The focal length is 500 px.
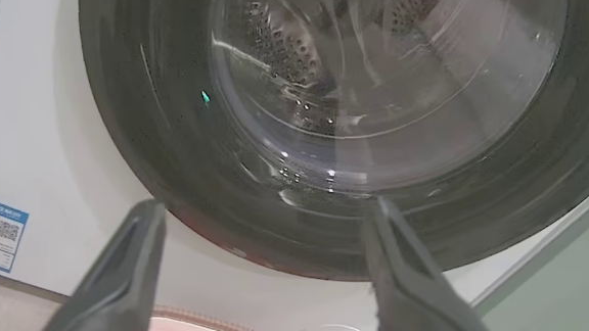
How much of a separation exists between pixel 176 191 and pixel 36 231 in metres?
0.20

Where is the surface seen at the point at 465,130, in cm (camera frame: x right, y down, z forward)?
(16.7, -3.5, 49.9)

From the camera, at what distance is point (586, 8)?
0.41 m

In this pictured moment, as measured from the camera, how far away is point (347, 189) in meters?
0.51

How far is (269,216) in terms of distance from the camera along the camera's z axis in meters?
0.49

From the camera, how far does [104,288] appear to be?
0.09 metres

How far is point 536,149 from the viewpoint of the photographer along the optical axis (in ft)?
1.54

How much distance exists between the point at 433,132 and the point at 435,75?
2.42 inches

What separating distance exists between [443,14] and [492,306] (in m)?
0.41

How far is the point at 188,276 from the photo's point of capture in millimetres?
598

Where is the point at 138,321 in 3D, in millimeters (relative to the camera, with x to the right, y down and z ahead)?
(-27, 27, 87)

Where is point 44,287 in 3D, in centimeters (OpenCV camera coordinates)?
(-31.1, 15.2, 61.5)

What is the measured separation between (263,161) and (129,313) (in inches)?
16.01

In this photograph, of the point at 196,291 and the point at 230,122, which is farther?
the point at 196,291

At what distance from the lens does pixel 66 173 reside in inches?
19.75

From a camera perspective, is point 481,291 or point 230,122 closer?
point 230,122

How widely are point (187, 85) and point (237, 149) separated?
0.261ft

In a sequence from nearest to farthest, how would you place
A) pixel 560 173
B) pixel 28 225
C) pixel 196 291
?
pixel 560 173 < pixel 28 225 < pixel 196 291

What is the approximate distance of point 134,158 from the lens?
449 mm

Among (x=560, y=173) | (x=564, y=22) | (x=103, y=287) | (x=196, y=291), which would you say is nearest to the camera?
(x=103, y=287)

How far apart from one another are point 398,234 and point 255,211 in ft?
1.32

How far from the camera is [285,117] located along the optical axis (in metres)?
0.50
